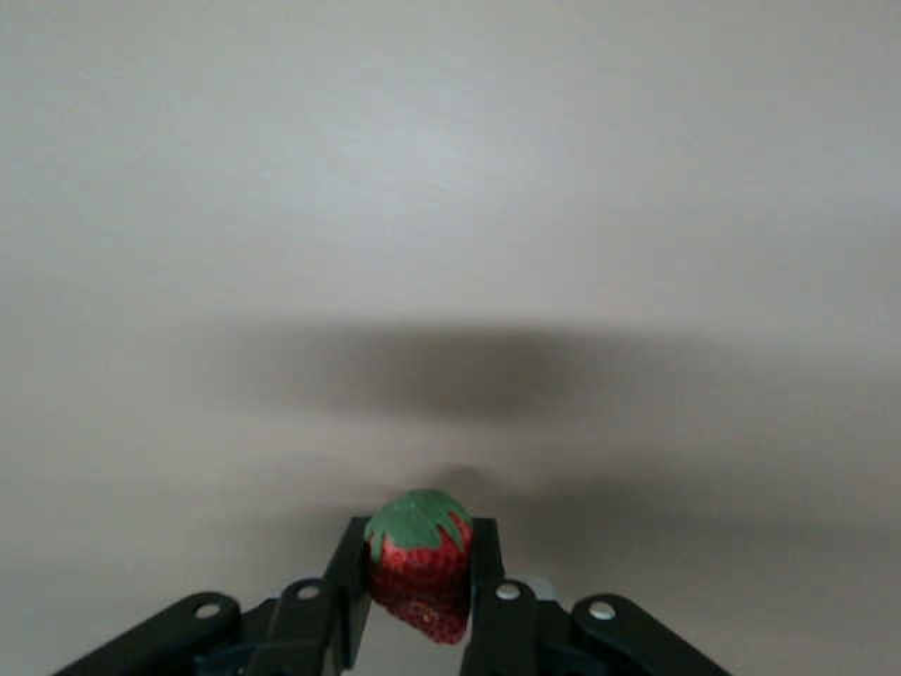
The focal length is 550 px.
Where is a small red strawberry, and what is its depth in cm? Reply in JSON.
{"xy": [420, 565], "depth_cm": 13.0}
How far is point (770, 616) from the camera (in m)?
0.190
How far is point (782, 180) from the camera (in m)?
0.169
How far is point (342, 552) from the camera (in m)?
0.139
